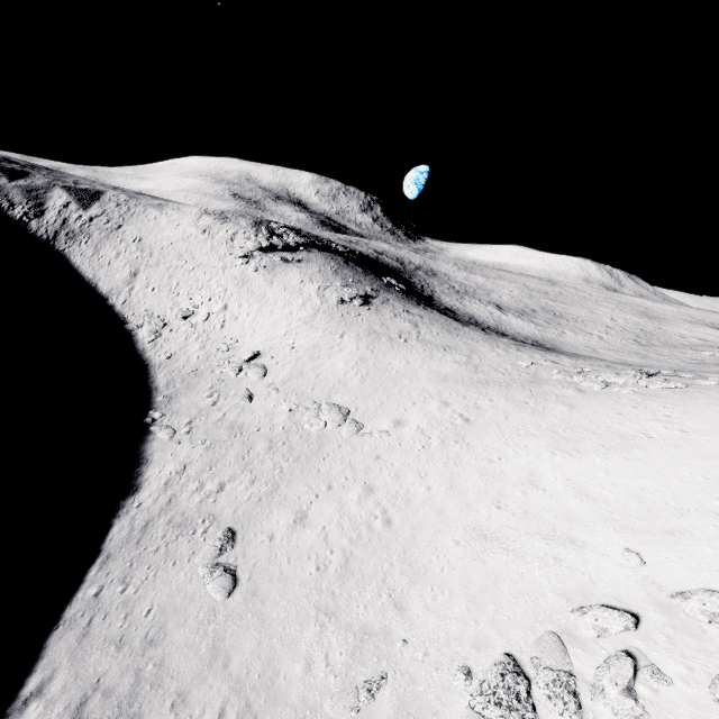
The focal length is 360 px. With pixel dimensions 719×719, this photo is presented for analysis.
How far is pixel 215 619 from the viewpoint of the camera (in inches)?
451

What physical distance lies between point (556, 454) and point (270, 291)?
3045 cm

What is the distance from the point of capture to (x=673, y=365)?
33312 millimetres

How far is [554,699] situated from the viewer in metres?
7.68

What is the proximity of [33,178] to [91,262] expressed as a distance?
15003 mm

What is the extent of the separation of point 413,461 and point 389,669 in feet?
30.8

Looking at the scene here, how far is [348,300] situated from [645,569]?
31.5 metres

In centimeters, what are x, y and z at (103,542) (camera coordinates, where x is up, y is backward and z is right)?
(-749, -1474, -1048)

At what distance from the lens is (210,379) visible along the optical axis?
28.1 metres

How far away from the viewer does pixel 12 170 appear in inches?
1566

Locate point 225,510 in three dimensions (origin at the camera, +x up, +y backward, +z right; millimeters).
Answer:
(-6909, -16438, -6138)

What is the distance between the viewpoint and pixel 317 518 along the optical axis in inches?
610

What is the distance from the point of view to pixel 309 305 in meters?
36.6

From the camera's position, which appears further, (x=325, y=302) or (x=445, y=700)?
(x=325, y=302)

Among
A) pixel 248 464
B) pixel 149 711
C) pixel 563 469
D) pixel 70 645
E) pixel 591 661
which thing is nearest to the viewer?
pixel 591 661

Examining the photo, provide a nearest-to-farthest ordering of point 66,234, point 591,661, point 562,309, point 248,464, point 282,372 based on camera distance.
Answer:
point 591,661, point 248,464, point 282,372, point 66,234, point 562,309

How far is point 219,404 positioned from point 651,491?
77.6 ft

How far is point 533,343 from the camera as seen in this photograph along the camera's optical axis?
39.2 metres

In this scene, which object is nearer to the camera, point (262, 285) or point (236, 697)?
point (236, 697)

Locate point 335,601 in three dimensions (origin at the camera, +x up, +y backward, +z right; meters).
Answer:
(-7.82, -11.61, -0.78)

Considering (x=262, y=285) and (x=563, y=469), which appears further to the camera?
(x=262, y=285)

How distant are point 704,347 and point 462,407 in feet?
145

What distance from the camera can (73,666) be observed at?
10.2 metres
